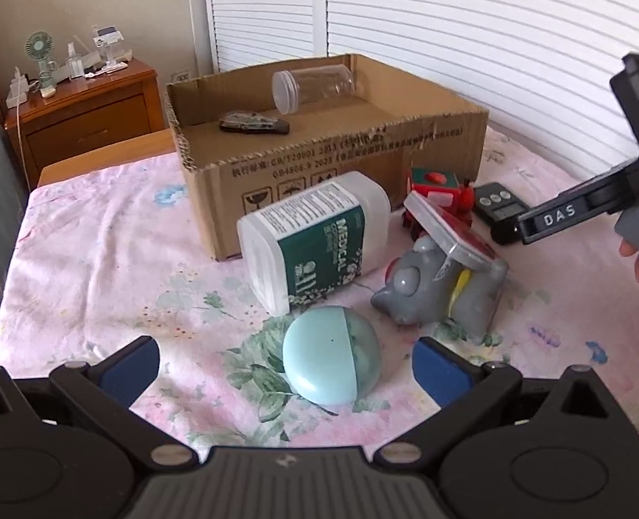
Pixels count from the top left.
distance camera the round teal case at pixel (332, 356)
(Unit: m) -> 0.192
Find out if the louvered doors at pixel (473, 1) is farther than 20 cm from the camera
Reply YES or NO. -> YES
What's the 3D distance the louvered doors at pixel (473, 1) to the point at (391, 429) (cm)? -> 60.9
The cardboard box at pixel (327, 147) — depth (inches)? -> 9.8
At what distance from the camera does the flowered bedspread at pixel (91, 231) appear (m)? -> 0.300
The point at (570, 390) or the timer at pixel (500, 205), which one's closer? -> point at (570, 390)
